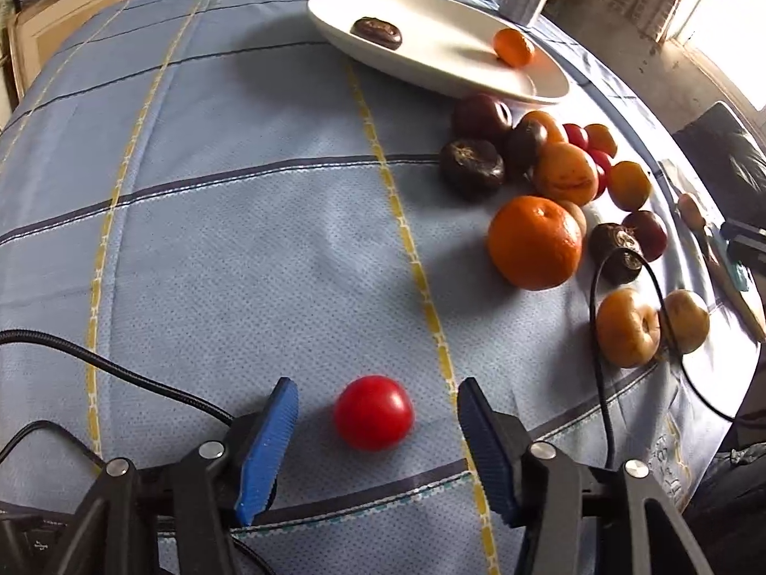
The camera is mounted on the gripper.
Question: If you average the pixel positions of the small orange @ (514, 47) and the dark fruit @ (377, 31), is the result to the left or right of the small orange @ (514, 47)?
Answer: Left

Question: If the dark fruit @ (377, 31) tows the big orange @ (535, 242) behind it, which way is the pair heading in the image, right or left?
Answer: Left

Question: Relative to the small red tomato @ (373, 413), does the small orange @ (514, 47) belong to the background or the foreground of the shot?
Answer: The background

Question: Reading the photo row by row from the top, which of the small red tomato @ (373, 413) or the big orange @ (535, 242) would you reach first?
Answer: The big orange

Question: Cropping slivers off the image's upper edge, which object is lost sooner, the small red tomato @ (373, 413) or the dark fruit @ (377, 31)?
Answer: The dark fruit

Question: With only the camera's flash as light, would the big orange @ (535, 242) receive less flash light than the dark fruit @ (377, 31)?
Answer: No

